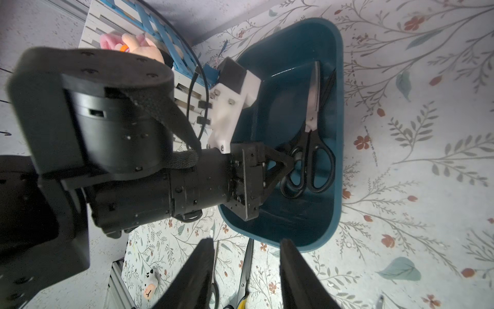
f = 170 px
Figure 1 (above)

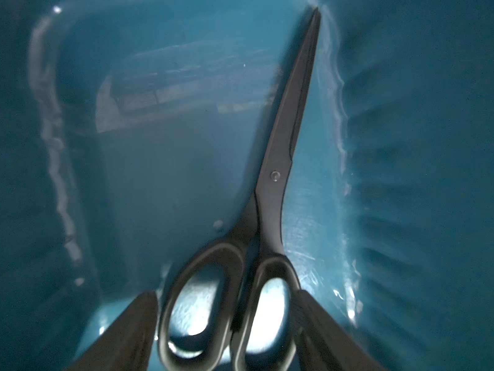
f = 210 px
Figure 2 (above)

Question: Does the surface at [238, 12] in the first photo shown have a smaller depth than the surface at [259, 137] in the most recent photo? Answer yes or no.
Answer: No.

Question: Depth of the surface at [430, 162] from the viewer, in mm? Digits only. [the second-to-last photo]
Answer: 169

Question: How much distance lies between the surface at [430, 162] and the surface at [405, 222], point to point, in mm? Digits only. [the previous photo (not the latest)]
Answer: 61

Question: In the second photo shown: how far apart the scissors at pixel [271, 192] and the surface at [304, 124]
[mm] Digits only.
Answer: 38

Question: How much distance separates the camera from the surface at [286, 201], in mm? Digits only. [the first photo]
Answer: 257

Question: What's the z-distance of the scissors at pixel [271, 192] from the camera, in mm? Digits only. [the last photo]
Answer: 109

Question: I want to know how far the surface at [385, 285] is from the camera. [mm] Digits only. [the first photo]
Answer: 176

